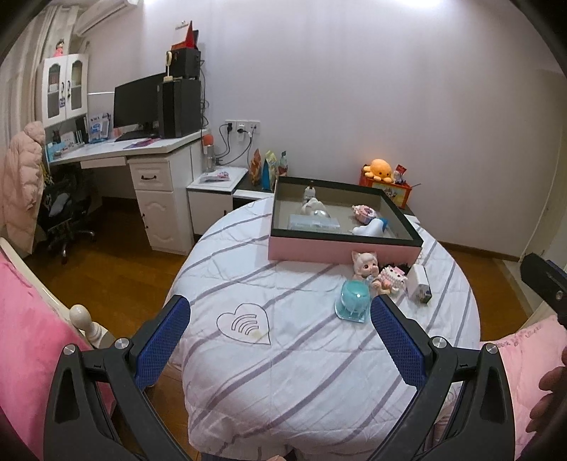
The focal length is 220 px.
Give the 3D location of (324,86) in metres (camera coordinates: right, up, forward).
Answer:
(0.297, 0.937, 1.140)

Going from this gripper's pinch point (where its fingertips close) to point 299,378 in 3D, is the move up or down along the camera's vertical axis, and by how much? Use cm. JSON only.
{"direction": "down", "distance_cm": 12.2}

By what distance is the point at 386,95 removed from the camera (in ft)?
3.59

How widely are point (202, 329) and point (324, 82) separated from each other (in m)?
1.45

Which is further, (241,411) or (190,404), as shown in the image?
(190,404)

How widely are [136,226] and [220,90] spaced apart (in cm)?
127.6

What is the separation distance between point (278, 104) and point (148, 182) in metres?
0.94

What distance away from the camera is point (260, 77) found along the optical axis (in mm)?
1151

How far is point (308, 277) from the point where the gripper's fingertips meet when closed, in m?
0.21

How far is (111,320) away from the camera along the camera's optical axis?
879 millimetres

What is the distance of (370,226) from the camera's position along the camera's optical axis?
367 mm

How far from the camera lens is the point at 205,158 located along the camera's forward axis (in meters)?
1.37

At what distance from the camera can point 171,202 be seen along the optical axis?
44.70 inches

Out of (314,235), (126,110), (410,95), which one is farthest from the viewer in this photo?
(126,110)

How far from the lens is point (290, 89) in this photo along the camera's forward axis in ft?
3.88

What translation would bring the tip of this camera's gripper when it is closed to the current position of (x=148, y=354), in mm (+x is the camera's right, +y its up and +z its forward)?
(-48, -11, -68)

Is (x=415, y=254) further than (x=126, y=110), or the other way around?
(x=126, y=110)

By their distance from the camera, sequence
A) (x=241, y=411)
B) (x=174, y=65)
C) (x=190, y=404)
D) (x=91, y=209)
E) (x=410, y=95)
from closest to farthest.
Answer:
(x=241, y=411), (x=190, y=404), (x=174, y=65), (x=410, y=95), (x=91, y=209)

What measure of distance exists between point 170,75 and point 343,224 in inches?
50.33

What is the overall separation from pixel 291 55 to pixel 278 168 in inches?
30.78

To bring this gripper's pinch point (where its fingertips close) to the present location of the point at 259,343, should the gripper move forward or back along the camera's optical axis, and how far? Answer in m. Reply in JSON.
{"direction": "forward", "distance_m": 0.102}

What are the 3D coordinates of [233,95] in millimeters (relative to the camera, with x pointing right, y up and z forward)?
(-303, 926, 1234)

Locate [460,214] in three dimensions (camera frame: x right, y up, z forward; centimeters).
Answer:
(163.0, 17.6, 144.2)

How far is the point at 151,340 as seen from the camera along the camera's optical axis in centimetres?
6.7

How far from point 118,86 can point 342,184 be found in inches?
70.44

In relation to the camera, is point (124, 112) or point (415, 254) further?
point (124, 112)

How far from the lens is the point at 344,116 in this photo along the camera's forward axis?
123.7 cm
